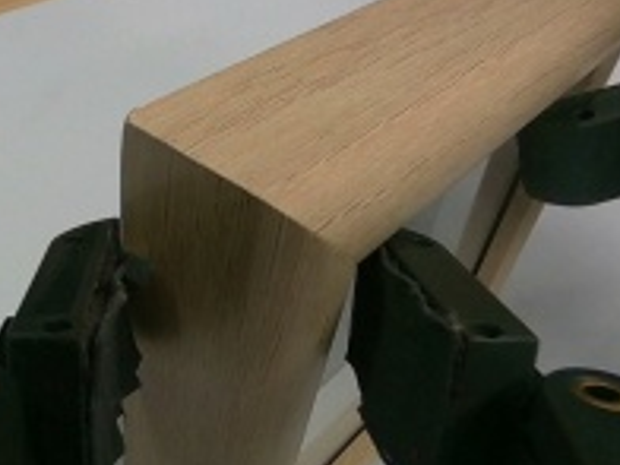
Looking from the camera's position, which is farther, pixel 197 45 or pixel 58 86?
pixel 197 45

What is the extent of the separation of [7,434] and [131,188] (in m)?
0.038

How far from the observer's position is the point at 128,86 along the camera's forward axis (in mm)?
311

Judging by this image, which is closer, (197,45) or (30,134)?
(30,134)

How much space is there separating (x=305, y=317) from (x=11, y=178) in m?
0.206

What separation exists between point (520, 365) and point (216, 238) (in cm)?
3.5

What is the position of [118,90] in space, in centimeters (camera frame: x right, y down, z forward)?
(-8.8, -6.6, 30.8)

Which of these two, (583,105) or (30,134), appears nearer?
(583,105)

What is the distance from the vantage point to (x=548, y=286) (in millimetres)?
287

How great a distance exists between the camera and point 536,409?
0.238 feet

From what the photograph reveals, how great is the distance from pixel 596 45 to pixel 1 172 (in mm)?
205

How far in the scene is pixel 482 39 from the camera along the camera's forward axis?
115mm

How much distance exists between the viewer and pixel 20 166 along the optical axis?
10.15 inches

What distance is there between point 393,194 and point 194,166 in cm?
2.4

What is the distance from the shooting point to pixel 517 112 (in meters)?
0.109

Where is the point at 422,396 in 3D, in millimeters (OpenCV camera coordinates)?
(12, 18, 79)

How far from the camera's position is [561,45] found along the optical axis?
129mm

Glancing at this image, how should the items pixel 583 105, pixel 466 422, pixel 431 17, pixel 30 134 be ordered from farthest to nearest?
1. pixel 30 134
2. pixel 583 105
3. pixel 431 17
4. pixel 466 422

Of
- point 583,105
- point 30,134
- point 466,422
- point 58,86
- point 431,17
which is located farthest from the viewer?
point 58,86

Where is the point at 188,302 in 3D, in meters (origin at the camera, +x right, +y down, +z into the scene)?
(-0.016, 0.009, 0.090)

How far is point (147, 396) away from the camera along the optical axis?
0.354 feet

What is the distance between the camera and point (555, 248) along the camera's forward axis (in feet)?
1.001
